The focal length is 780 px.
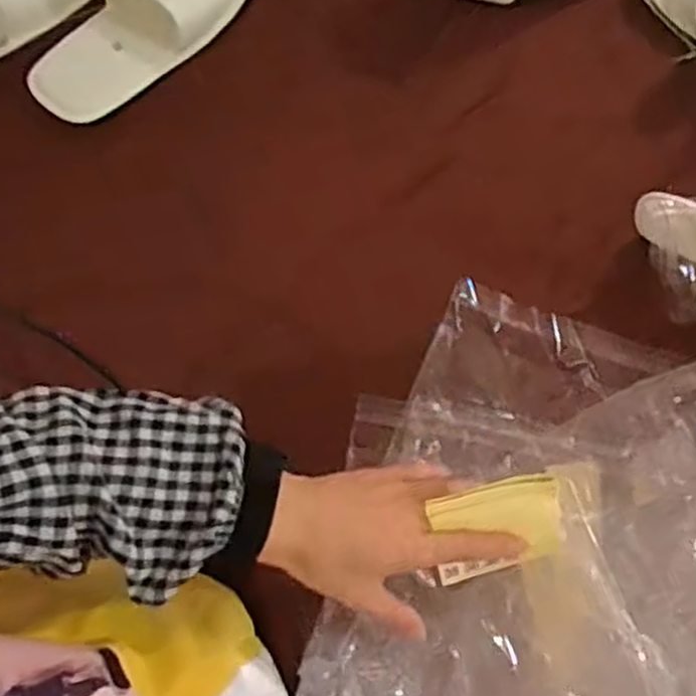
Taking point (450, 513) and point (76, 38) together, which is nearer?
point (450, 513)

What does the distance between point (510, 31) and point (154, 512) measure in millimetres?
496

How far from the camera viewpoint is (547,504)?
49.2 centimetres

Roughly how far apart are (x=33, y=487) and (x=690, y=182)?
540 millimetres

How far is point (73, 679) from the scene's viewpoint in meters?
0.363

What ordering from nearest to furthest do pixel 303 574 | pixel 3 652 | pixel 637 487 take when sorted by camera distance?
pixel 3 652 → pixel 303 574 → pixel 637 487

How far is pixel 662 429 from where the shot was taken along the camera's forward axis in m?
0.538

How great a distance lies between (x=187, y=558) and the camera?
0.429 metres

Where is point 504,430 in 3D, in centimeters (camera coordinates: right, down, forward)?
(11.9, 6.2, 58.5)

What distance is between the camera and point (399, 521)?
0.490 m

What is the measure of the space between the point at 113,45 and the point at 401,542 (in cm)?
47.6

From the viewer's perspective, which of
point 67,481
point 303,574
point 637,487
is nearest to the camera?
point 67,481

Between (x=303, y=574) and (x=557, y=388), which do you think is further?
(x=557, y=388)

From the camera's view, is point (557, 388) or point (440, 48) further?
point (440, 48)

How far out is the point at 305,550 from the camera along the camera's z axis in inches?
18.44

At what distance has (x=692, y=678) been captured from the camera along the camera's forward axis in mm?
478

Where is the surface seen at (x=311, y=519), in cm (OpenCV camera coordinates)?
(-2.0, 10.0, 47.2)

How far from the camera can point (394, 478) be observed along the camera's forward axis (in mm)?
518

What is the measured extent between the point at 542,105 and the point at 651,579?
0.396 metres

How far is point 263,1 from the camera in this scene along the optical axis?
2.205 ft

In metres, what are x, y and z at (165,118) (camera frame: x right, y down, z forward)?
(-0.151, -0.192, 0.648)

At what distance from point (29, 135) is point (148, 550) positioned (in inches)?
15.54

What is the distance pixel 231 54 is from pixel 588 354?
0.395 metres
